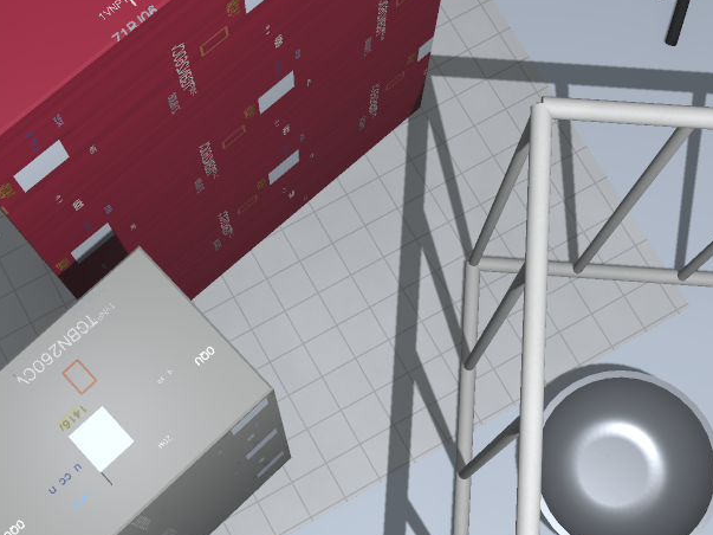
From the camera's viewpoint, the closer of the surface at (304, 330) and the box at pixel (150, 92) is the box at pixel (150, 92).
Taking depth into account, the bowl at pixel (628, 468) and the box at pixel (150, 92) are 31.1cm apart.
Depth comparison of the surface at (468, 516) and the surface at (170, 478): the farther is the surface at (468, 516).
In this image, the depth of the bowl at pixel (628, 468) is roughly 59.3cm.
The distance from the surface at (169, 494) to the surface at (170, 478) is 1.5cm.
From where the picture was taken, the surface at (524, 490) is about 38.6cm away.
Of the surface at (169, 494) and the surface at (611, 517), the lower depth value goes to the surface at (169, 494).
